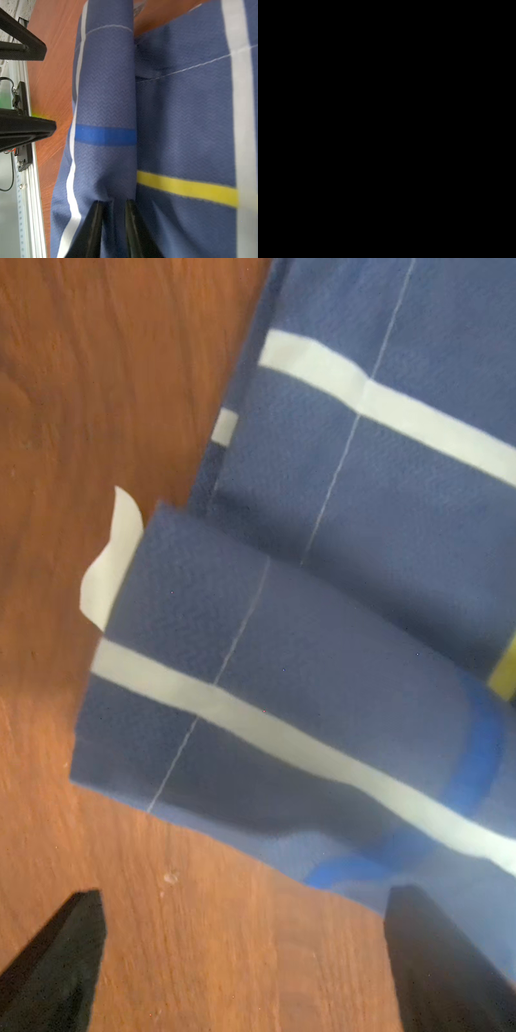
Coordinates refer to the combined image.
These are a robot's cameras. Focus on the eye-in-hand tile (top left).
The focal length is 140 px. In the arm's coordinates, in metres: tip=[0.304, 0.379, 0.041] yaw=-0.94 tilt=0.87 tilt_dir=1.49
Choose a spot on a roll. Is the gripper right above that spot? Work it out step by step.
Roll: pixel (105, 100)
Where the gripper would land: (117, 210)
Gap right in the image ~ 0.001 m
Gap up in the image ~ 0.066 m
Image right, in the arm's axes = (cos(yaw), sin(yaw)) = (cos(-0.94), sin(-0.94)) = (0.590, -0.808)
Image up, in the arm's axes = (-sin(yaw), cos(yaw)) = (0.808, 0.590)
Move = gap right * image right + gap up * image up = 0.001 * (0.590, -0.808) + 0.066 * (0.808, 0.590) = (0.054, 0.038) m
Goal = tip + move = (0.304, 0.379) + (0.054, 0.038) = (0.358, 0.417) m
Length of the move = sqrt(0.054**2 + 0.038**2) = 0.066 m
Lined up (within 0.02 m)? 0.066 >= 0.02, so no
